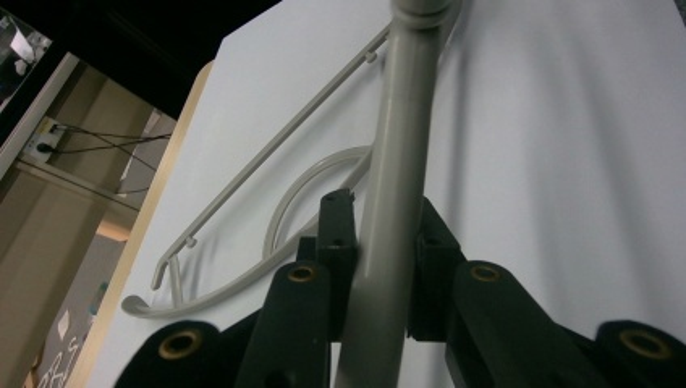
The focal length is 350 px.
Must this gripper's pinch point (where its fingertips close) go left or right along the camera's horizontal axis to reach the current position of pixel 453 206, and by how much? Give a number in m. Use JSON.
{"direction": "right", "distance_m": 0.058}

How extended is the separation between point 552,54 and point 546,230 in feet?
0.390

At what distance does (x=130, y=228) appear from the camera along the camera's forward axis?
5.861 ft

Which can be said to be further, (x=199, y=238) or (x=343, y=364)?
(x=199, y=238)

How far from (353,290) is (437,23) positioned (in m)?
0.071

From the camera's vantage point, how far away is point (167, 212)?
16.62 inches

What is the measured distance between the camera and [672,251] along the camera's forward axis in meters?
0.146

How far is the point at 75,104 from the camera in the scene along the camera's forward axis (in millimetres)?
1429

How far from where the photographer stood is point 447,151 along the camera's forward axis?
233 millimetres

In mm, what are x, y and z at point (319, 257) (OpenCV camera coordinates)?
(-5, 15, 81)

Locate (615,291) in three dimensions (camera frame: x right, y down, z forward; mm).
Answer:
(118, 43, 151)

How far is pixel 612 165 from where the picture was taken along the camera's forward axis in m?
0.174

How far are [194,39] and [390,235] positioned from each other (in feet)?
4.685

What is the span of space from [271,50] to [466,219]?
1.195ft

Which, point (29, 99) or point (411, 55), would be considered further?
point (29, 99)

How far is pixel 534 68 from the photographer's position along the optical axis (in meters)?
0.223

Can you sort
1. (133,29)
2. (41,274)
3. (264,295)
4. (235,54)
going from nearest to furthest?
(264,295) < (235,54) < (133,29) < (41,274)

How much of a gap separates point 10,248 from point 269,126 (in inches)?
56.88

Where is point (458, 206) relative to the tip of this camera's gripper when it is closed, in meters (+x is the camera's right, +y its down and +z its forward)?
(0.060, 0.000, 0.098)

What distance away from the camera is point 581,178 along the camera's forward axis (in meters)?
0.179

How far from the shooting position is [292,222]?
289 millimetres

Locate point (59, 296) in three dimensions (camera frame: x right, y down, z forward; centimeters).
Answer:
(-110.3, 39.9, 135.0)

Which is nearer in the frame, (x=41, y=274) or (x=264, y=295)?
(x=264, y=295)

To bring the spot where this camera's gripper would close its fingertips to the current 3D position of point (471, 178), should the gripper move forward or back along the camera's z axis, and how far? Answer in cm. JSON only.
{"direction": "forward", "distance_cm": 10.1}

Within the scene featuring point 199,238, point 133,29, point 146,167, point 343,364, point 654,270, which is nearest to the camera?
point 343,364

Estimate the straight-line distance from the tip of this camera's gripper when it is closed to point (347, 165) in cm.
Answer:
17.0

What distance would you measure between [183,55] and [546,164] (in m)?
1.422
